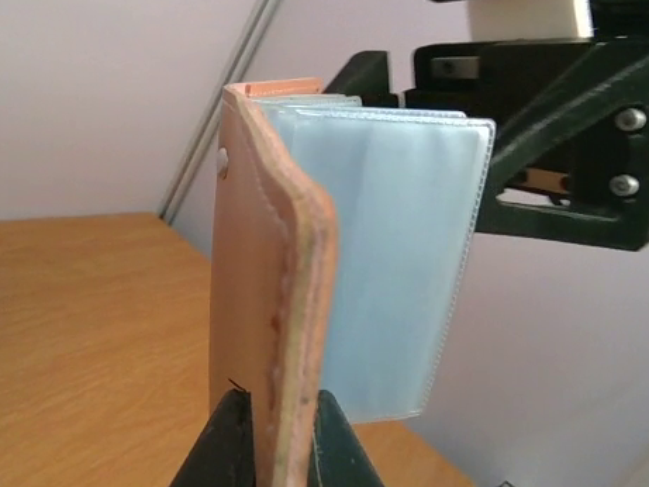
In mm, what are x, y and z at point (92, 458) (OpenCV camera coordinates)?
(-215, 198, 495)

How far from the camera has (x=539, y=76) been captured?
20.7 centimetres

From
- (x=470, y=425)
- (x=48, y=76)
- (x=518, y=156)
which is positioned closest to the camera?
(x=518, y=156)

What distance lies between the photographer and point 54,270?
699 millimetres

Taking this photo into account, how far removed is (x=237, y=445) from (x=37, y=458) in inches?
19.10

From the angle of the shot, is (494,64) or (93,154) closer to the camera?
(494,64)

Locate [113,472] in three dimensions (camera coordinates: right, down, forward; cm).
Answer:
(-19.4, 21.0, 49.5)

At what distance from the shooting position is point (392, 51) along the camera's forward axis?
84.6 cm

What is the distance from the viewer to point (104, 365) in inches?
23.79

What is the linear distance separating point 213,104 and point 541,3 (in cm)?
81.4

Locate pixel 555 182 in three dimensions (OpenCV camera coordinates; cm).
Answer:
(8.4, -2.3, 20.8)

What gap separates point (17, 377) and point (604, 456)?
2.439 ft

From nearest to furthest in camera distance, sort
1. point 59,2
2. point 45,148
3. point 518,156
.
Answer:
point 518,156
point 59,2
point 45,148

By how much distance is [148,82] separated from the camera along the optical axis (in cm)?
81.2

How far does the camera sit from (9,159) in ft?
2.253

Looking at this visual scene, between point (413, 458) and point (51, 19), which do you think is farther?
point (413, 458)

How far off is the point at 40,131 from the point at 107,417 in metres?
0.397

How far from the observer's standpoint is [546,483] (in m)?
0.815

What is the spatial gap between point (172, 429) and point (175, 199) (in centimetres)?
53.9

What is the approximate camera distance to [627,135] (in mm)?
178

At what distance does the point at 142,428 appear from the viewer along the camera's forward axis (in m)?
0.557

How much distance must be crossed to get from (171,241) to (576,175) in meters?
0.839

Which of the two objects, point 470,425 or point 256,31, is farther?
point 256,31
